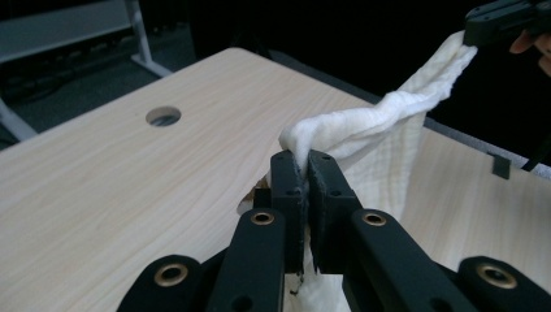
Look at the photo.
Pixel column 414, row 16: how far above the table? About 9.5 centimeters
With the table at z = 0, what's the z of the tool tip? About 18.1 centimeters
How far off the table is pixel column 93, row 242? About 0.0 centimeters
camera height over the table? About 26.6 centimeters
